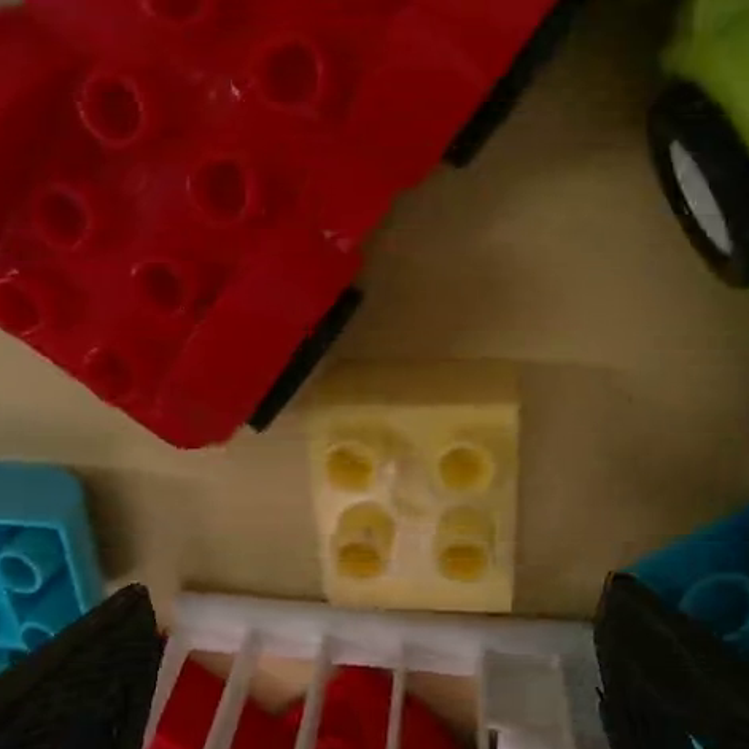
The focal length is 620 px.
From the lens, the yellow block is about 0.09 meters away.
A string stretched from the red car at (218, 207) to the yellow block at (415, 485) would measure 0.05 meters.
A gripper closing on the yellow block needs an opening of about 0.03 meters.
